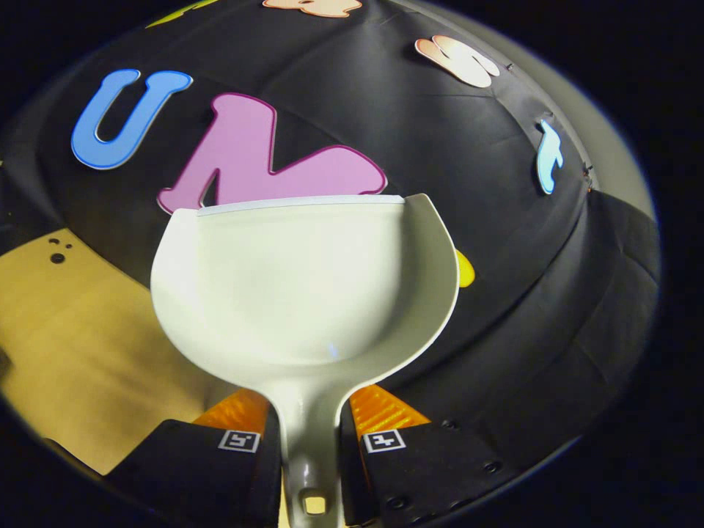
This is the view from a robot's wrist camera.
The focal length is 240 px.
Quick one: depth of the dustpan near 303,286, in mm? Close to 151 millimetres.
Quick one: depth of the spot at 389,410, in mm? Close to 89 millimetres.
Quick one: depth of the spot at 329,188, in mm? Close to 364 millimetres.
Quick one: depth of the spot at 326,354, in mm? Close to 135 millimetres.
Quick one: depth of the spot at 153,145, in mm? Close to 245 millimetres.
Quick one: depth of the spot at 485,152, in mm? Close to 356 millimetres.
